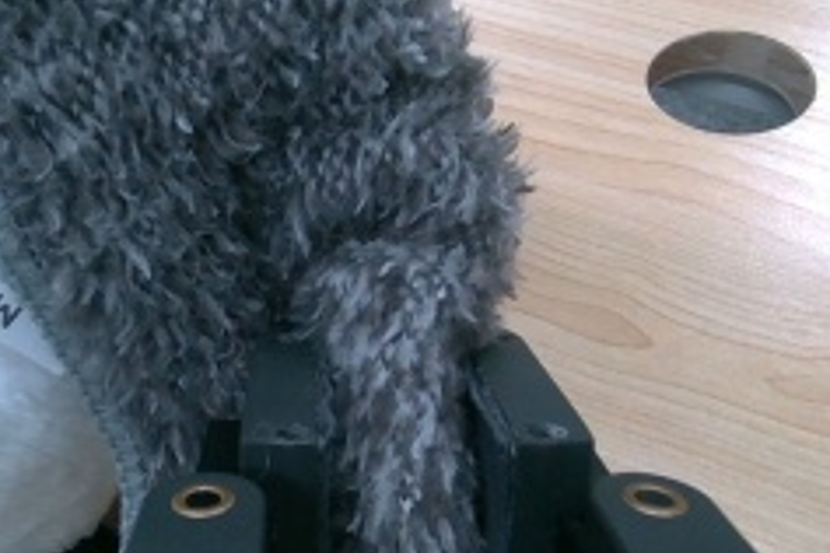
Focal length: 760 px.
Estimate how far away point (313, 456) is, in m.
0.08
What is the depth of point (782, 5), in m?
0.26
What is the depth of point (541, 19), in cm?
27.7
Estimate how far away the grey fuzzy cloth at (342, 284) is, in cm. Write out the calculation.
Physical span ~ 6.2 cm
Edges: (83, 385), (521, 216)
Span in the image = sqrt((521 - 83)**2 + (385 - 216)**2) = 469 px
Distance = focal length * physical span / span in the image = 760 * 6.2 / 469 = 10.0 cm
